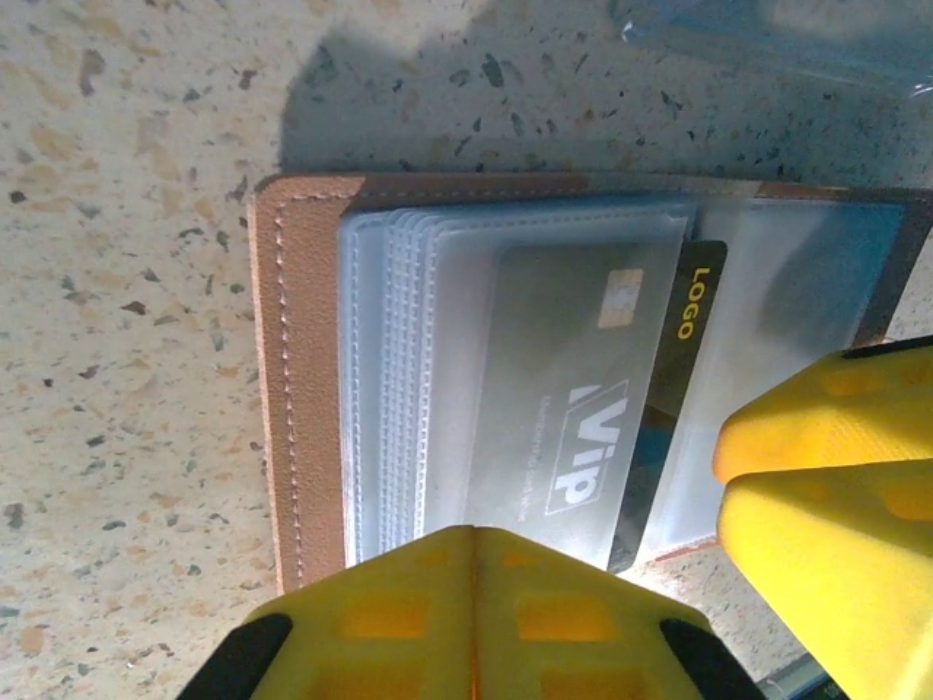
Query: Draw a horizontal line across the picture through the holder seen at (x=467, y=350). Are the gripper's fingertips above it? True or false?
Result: False
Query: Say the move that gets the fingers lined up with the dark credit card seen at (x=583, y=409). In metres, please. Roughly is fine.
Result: Right 0.02 meters, up 0.01 meters
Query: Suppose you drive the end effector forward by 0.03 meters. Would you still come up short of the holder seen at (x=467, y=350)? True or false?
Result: False
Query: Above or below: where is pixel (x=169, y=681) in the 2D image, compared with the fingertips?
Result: Below
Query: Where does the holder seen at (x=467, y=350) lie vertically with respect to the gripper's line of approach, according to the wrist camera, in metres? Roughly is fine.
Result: Up 0.03 meters
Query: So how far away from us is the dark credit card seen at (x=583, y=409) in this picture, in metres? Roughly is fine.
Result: 0.11 meters
